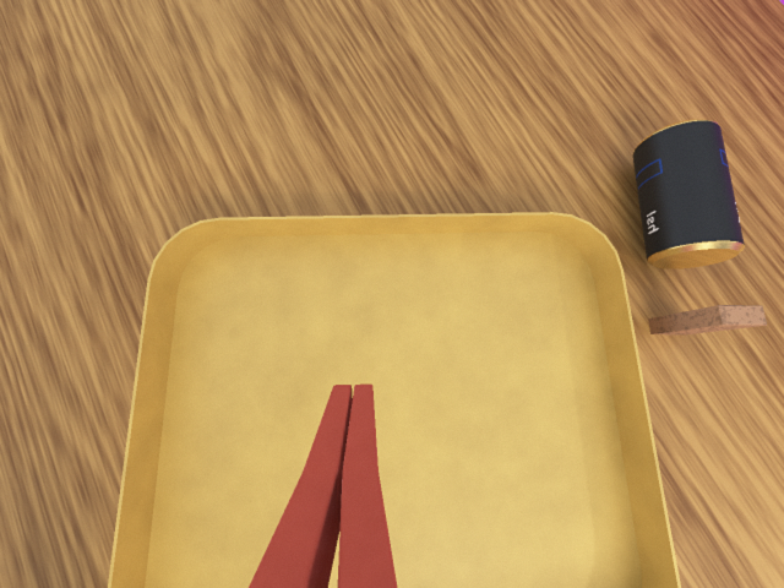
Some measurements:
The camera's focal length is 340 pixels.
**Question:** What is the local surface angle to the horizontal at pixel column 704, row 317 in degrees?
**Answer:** 90

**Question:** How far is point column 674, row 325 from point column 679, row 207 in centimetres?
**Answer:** 10.1

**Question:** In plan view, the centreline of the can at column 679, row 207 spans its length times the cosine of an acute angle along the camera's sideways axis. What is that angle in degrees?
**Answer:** 88

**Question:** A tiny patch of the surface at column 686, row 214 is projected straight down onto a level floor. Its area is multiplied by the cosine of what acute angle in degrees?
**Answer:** 43

